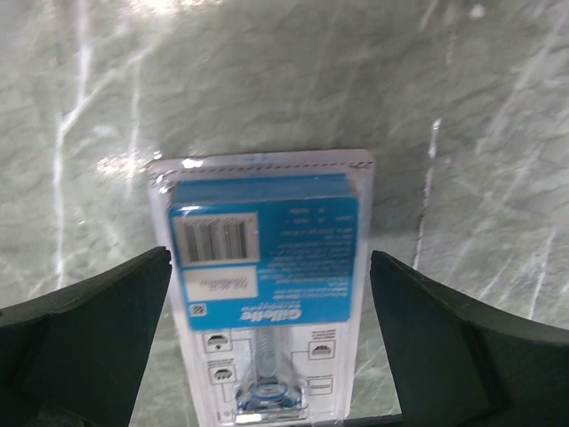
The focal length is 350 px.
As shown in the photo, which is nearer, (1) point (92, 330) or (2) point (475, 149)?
(1) point (92, 330)

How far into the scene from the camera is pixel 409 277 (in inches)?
4.24

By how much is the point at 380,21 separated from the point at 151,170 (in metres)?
0.11

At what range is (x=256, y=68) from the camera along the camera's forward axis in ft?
0.46

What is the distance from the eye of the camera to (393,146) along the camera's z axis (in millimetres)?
159

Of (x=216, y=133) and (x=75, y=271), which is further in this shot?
(x=75, y=271)

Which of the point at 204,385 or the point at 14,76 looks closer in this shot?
the point at 14,76

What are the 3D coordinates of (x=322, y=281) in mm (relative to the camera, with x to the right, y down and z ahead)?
(18, 31, 162)

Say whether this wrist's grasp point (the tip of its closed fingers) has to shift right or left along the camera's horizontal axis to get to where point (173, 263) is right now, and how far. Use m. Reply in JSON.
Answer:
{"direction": "left", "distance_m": 0.043}

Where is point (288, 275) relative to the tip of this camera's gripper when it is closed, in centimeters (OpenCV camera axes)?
(0.8, 0.9, 1.0)

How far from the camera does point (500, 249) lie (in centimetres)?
19.2

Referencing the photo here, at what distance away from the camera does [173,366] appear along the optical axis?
211 millimetres

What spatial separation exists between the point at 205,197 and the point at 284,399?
159 mm

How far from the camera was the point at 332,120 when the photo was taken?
0.15m

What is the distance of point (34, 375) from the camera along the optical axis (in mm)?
69

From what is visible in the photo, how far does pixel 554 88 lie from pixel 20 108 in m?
0.23

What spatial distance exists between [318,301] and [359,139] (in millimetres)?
78

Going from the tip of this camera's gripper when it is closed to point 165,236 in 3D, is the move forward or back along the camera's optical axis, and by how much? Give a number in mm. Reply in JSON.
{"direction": "forward", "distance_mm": 20}

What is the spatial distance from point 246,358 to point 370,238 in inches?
4.19

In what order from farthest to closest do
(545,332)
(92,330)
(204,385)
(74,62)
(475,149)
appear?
(204,385) → (475,149) → (74,62) → (92,330) → (545,332)

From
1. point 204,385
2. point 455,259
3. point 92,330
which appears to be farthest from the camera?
point 204,385

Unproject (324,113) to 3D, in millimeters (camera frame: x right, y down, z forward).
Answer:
(18, -44, 149)

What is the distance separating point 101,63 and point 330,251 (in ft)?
0.39

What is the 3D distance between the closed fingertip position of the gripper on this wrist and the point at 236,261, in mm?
16

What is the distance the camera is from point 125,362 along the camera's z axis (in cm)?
10.8

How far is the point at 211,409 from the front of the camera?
23.2 cm

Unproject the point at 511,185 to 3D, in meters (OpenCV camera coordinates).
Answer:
(0.115, -0.015, 0.173)
